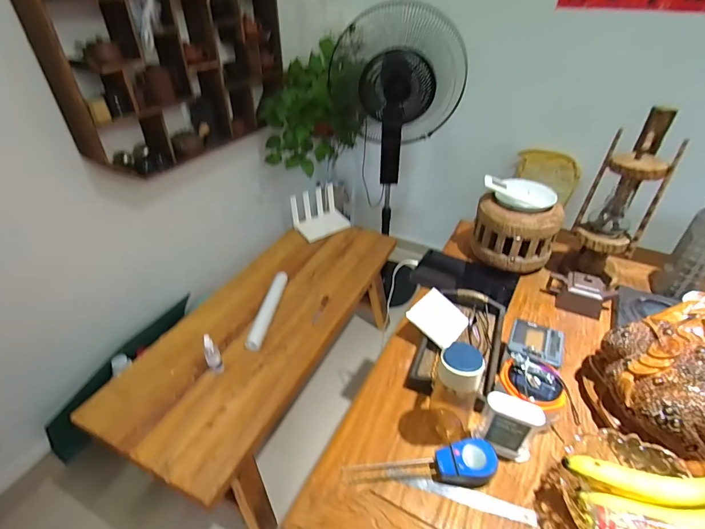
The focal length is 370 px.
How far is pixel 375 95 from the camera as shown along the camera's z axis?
1409 mm

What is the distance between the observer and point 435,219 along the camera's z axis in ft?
7.635

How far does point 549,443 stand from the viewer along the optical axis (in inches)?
25.42

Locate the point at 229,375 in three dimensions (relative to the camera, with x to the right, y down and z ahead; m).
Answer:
(-0.359, 0.322, 1.092)

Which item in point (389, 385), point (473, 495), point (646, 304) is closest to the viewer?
point (473, 495)

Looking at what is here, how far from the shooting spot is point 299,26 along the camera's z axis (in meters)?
1.751

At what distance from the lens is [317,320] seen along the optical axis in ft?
4.194

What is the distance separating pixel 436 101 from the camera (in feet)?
4.682

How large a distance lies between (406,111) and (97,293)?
4.026 feet

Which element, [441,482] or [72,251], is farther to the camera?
[72,251]

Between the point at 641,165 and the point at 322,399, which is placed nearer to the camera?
the point at 641,165

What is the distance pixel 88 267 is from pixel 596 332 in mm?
1434

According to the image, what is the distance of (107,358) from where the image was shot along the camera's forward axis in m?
1.246

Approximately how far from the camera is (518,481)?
1.957 feet

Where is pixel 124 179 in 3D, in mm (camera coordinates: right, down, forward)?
(-717, -268, 1177)

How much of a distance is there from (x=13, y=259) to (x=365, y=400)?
1.102 meters

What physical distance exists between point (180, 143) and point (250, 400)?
894 millimetres

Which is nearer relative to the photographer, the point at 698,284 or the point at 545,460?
the point at 545,460

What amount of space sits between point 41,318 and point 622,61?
220.4 centimetres

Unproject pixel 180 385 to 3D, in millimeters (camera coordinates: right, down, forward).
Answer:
(-487, 344, 1060)

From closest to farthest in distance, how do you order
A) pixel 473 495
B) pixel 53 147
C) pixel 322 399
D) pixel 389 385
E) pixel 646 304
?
pixel 473 495, pixel 389 385, pixel 646 304, pixel 53 147, pixel 322 399

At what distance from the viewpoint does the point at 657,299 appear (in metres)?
0.870

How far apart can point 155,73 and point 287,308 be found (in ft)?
2.756
